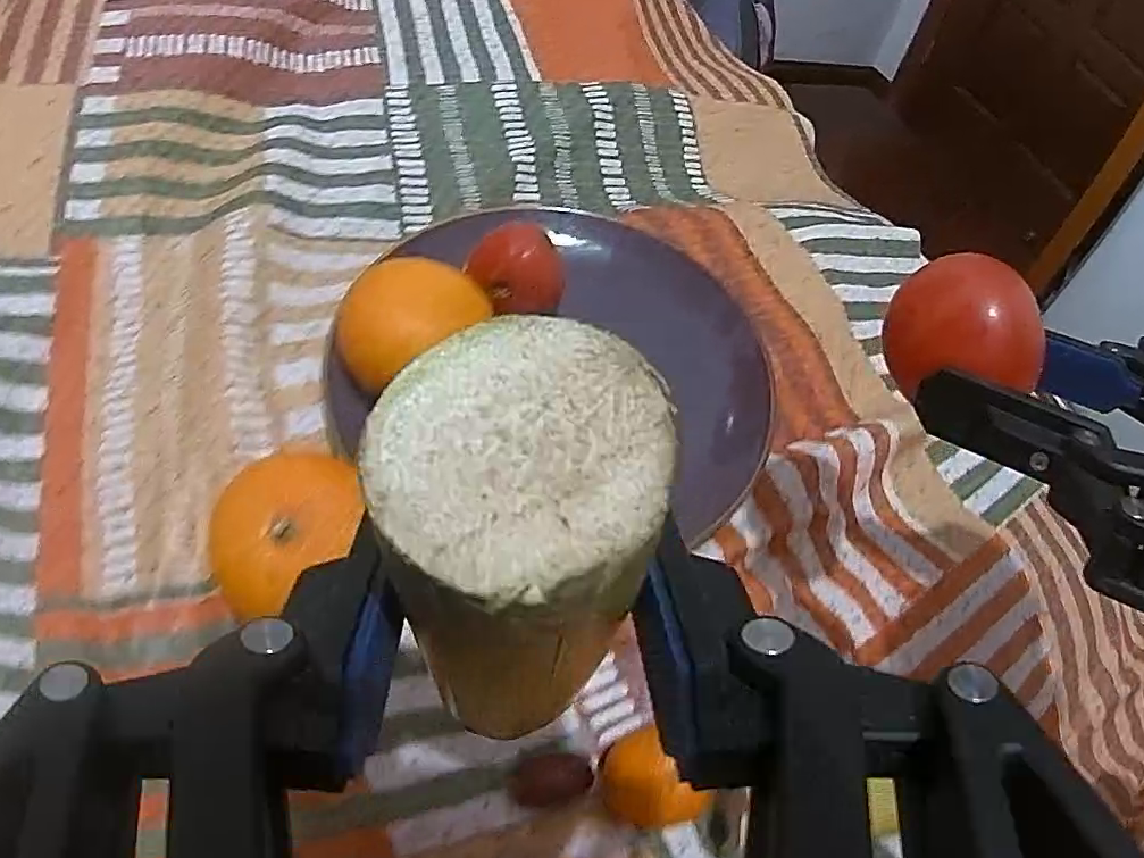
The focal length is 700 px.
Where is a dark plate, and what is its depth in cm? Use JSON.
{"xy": [635, 288], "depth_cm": 33.8}
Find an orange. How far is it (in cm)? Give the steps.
Location: (402, 303)
Opposite edges: (339, 353), (460, 271)
Span in the image = √((460 − 339)² + (353 − 271)²) = 146 px
True span ≈ 5.8 cm
Distance = focal length × true span ÷ span in the image = 700 × 5.8 ÷ 146 = 27.8 cm
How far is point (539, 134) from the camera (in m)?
0.433
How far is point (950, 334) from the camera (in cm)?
15.3
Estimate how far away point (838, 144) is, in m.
1.805
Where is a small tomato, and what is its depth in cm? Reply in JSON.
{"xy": [516, 263], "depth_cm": 29.8}
